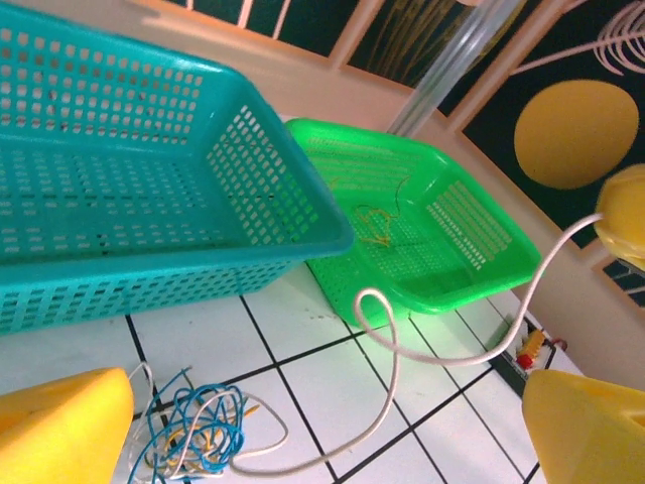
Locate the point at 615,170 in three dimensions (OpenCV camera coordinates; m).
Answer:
(0.461, -0.115, 0.618)

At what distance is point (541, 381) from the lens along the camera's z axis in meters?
0.088

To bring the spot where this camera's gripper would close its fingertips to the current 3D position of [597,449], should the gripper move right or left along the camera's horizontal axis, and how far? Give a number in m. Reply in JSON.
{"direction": "right", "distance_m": 0.049}

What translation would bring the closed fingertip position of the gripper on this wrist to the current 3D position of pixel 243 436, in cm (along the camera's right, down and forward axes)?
(-5.4, 9.7, 17.8)

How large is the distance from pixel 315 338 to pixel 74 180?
0.261 meters

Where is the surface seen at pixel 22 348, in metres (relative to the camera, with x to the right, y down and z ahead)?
(-0.187, 0.065, 0.248)

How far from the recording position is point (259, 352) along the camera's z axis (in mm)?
336

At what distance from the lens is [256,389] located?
0.312m

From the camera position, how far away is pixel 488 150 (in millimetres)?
755

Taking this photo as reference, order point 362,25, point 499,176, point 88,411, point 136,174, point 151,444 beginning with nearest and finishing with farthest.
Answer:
point 88,411 < point 151,444 < point 136,174 < point 362,25 < point 499,176

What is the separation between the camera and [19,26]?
0.991 ft

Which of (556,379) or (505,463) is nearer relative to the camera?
(556,379)

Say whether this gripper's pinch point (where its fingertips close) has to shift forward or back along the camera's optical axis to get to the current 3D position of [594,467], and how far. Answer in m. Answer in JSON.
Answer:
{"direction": "back", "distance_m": 0.022}

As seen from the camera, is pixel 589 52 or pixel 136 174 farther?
pixel 589 52

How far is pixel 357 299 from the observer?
0.354 metres

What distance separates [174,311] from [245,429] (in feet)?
0.351

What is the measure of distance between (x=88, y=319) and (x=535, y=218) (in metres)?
0.701

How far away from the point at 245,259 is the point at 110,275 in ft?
0.257

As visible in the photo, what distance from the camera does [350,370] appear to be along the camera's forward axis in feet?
1.226

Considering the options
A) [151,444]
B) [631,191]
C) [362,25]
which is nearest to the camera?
[631,191]

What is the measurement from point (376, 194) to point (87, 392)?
22.26 inches

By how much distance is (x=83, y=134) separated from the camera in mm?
376

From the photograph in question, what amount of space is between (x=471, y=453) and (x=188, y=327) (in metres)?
0.292

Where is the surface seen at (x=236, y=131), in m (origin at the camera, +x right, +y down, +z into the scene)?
(-0.090, -0.121, 0.427)

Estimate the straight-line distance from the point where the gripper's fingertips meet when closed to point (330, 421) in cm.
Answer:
25.8

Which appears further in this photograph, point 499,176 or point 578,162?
point 499,176

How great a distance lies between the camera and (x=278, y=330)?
1.189ft
